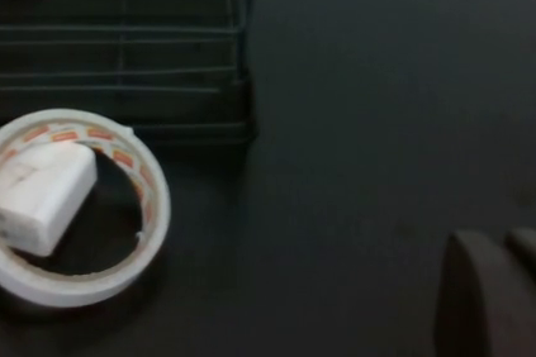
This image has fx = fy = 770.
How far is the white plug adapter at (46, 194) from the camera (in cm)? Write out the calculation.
Physical size ≈ 4.4 cm
Endpoints: (1, 165), (75, 213)
Size in pixels = √((75 − 1)² + (213 − 165)²) = 88 px
Depth = focal length × physical size / size in pixels = 770 × 4.4 / 88 = 38.5 cm
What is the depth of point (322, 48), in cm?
52.3
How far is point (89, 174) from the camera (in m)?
0.404
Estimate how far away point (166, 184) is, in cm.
42.3
